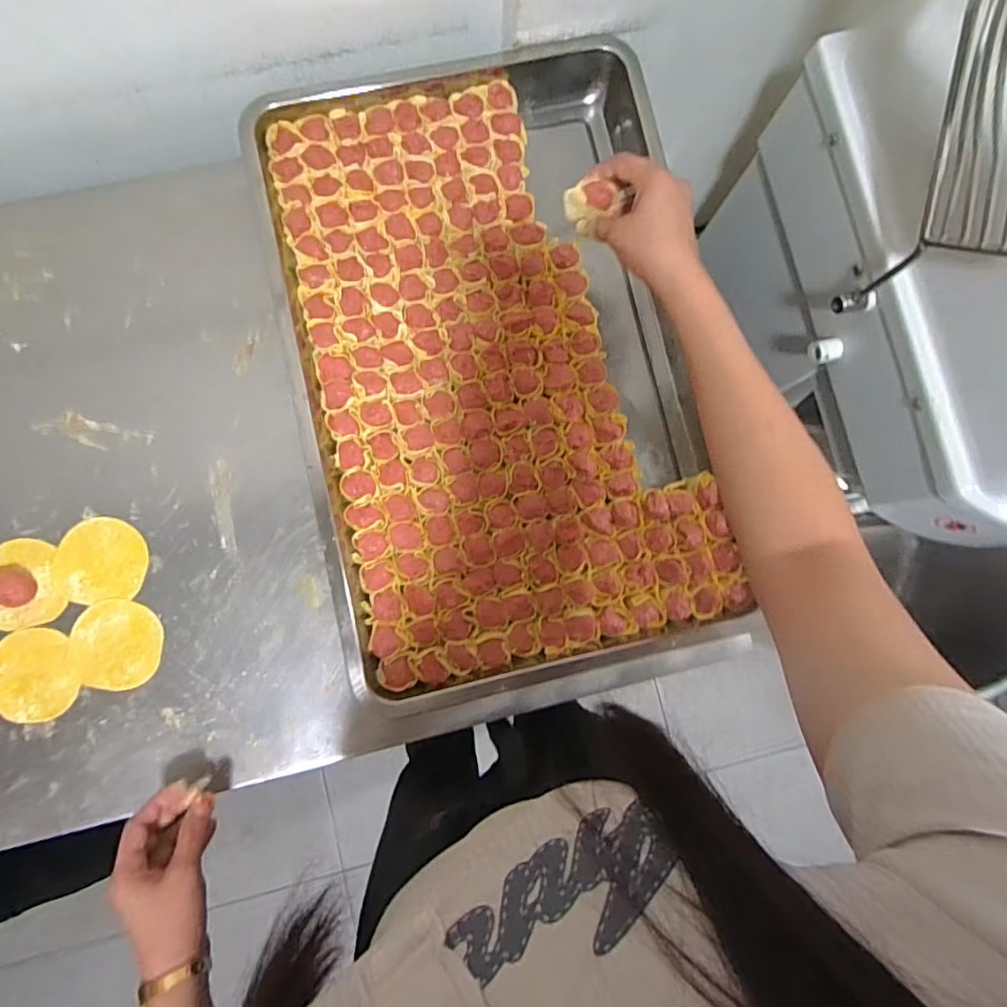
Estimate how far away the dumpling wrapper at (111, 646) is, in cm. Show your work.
Endpoints: (70, 645), (163, 645)
Physical size ≈ 8.7 cm
Size in pixels = 163 − 70 = 93 px
Focal length ≈ 560 px
Depth = focal length × physical size ÷ size in pixels = 560 × 8.7 ÷ 93 = 52.4 cm
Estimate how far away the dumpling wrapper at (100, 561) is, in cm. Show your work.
Endpoints: (52, 561), (150, 560)
Physical size ≈ 9.2 cm
Size in pixels = √((150 − 52)² + (561 − 560)²) = 98 px
Depth = focal length × physical size ÷ size in pixels = 560 × 9.2 ÷ 98 = 52.6 cm
